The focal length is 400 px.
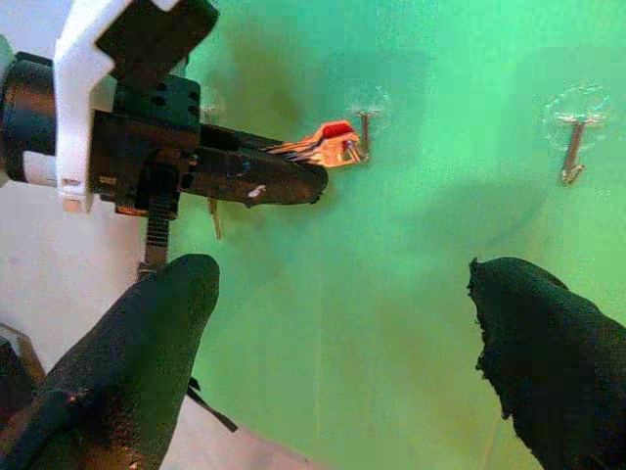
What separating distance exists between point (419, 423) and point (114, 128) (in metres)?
0.241

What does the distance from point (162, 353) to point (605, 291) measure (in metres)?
0.185

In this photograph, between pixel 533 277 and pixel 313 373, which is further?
pixel 313 373

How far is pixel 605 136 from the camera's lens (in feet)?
0.490

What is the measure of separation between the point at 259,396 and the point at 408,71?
0.884ft

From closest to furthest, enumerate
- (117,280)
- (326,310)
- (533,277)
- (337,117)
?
(533,277), (337,117), (326,310), (117,280)

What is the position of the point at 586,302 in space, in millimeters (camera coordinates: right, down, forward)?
(53, 14, 77)

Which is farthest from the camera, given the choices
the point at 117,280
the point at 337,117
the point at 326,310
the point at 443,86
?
the point at 117,280

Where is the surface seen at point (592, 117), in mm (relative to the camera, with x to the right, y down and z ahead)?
(105, -43, 149)

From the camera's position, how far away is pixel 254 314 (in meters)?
0.284

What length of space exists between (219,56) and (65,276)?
32.0 centimetres

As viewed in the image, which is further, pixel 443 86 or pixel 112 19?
pixel 443 86

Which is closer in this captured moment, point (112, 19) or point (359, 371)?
point (112, 19)

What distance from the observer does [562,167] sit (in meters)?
0.160

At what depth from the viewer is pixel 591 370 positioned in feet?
0.206

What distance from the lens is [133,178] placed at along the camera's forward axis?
15.2 cm

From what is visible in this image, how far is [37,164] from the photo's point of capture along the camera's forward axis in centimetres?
14.2

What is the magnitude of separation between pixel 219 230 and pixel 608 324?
8.96 inches

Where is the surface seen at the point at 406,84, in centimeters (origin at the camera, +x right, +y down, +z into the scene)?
(4.1, -6.5, 17.5)

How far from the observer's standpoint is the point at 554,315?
2.88 inches

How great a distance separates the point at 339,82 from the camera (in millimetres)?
188

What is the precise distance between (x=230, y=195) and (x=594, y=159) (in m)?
0.149

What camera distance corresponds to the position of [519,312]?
82 millimetres
